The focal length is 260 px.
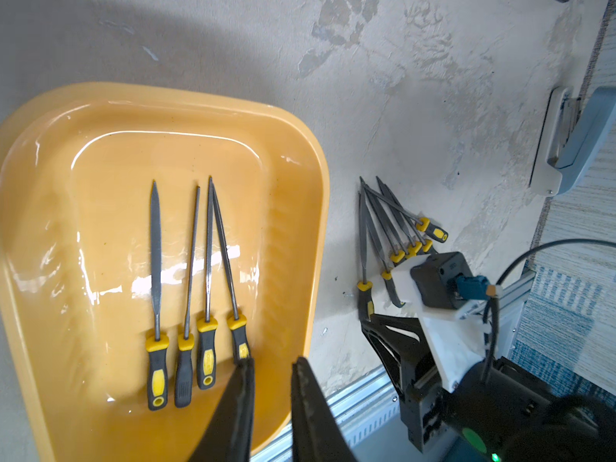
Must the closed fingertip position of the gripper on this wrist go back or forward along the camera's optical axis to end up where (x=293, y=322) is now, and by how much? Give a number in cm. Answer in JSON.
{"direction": "forward", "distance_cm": 11.4}

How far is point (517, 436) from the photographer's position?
0.199 metres

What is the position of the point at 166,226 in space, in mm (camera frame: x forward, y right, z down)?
(179, -104, -3)

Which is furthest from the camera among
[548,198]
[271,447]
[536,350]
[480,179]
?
[536,350]

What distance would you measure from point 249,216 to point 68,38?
149 mm

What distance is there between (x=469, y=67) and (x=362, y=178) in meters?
0.187

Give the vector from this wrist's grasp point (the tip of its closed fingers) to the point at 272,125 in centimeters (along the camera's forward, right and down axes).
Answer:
(5.8, -1.0, -10.8)

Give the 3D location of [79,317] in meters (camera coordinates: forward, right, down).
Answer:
(0.162, -0.159, 0.057)

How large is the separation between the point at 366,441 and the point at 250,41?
55.0cm

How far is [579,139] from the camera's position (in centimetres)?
43.7

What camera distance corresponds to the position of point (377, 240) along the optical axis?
315 mm

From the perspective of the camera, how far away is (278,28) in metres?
0.186

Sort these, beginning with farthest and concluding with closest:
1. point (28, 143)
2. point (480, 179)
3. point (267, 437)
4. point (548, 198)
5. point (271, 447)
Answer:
1. point (548, 198)
2. point (480, 179)
3. point (271, 447)
4. point (267, 437)
5. point (28, 143)

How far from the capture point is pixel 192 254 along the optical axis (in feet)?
0.631

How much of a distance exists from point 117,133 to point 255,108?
93 mm

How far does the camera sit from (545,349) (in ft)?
2.202

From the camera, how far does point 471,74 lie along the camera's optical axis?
32.7cm

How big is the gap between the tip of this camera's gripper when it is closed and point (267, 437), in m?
0.164

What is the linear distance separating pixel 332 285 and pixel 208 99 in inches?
8.99

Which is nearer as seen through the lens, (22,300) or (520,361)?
(22,300)

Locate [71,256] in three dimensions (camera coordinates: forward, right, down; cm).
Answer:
(15.0, -15.4, 1.6)

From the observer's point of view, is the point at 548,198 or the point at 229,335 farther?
the point at 548,198

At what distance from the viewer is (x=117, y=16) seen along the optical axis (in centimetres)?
13.4

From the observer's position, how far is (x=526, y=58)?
382 millimetres

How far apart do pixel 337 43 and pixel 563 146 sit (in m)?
0.442

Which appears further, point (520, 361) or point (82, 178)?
point (520, 361)

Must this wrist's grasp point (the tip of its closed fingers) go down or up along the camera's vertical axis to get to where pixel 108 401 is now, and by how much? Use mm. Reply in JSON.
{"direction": "down", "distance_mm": 78}
